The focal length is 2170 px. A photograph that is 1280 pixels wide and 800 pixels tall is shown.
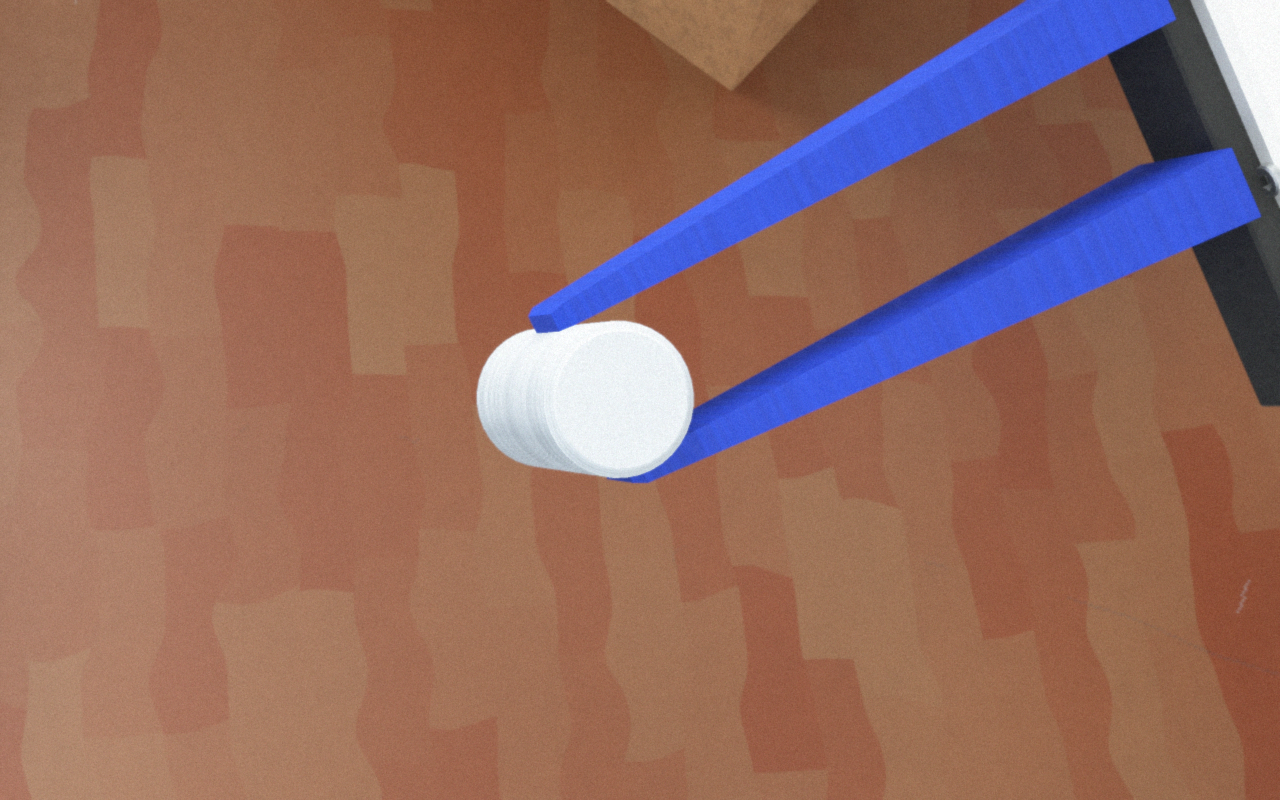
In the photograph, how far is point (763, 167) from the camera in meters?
0.303

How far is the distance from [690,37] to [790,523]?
12.4 cm

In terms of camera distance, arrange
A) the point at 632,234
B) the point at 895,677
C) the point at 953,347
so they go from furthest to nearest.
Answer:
the point at 632,234, the point at 895,677, the point at 953,347

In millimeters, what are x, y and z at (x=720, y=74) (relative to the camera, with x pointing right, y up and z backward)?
(19, 78, -522)

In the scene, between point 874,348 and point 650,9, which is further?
point 650,9

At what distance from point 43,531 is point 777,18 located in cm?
20.7

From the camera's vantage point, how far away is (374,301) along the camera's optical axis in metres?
0.483

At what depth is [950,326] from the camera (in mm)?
295

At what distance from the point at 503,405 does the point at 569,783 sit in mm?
169

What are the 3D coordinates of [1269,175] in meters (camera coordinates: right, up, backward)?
(0.089, 0.032, -0.308)

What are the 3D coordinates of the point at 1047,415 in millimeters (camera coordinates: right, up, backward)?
(93, -4, -497)

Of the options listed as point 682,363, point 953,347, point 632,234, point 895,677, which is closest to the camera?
point 682,363

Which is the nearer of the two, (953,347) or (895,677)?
(953,347)

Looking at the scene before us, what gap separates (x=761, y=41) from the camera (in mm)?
517

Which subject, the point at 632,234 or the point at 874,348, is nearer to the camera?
the point at 874,348

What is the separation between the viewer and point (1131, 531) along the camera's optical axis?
0.487 meters

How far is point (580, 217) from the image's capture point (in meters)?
0.501

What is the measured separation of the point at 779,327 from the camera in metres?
0.496

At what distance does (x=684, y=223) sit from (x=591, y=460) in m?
0.040

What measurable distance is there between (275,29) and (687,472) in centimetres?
14.5

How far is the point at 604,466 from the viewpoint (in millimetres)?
270

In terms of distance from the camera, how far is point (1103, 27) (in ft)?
0.981

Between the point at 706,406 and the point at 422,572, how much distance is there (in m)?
0.169
